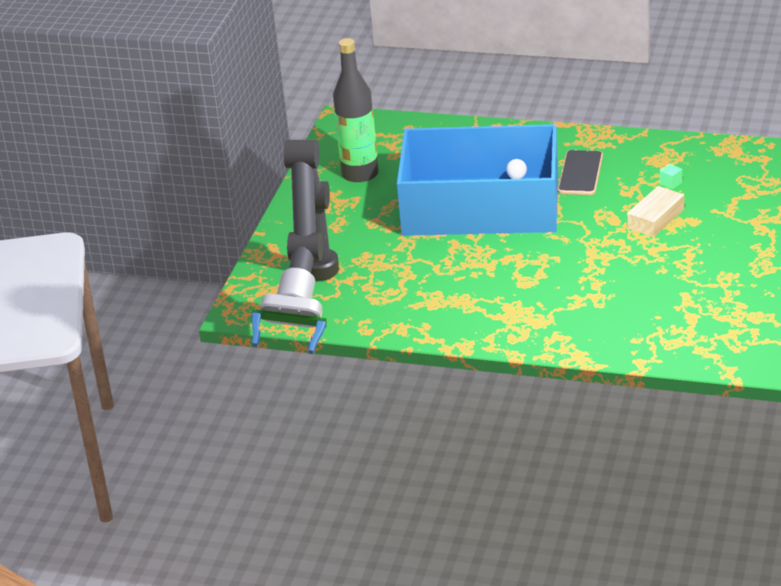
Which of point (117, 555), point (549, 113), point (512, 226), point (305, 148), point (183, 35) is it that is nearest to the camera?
point (305, 148)

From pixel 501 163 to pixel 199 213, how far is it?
1.026 meters

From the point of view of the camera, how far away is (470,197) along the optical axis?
3.998 m

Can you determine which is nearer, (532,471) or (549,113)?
(532,471)

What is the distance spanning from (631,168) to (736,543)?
0.780m

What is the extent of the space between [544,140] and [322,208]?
1.715 ft

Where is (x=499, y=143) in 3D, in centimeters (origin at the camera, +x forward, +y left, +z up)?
(415.0, -21.7, 29.5)

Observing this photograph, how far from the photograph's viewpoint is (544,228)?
402.7 centimetres

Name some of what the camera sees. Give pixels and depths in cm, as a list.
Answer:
- phone (580,172): 417.8 cm
- cube (670,176): 410.4 cm

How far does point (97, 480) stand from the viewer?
4.328m

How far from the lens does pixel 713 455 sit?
14.487 ft

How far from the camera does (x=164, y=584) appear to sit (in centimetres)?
422.7

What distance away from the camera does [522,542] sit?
13.929 feet

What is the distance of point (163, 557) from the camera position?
429.4 centimetres

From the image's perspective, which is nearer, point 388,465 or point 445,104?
point 388,465

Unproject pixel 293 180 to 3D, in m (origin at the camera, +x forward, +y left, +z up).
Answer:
(3.765, 0.175, 0.202)

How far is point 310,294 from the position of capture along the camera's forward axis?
12.107 ft

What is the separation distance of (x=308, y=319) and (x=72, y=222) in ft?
5.106
